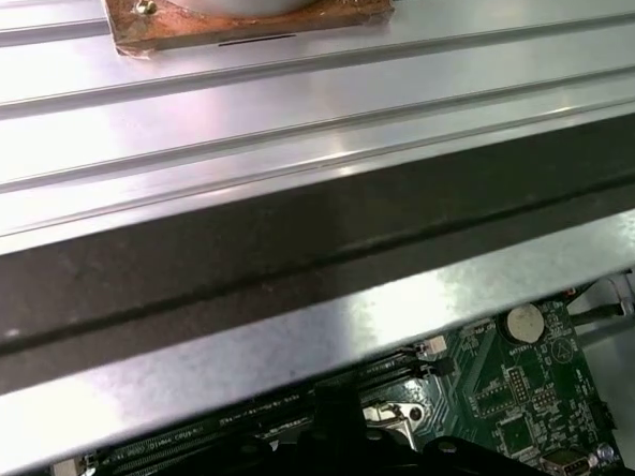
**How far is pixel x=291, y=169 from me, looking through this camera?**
22.5 centimeters, roughly.

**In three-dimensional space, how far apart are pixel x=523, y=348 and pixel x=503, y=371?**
Just about 1.6 centimeters.

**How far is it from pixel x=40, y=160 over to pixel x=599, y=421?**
Estimated: 29.9 centimeters.

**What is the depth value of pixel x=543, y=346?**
Close to 21.1 centimeters.

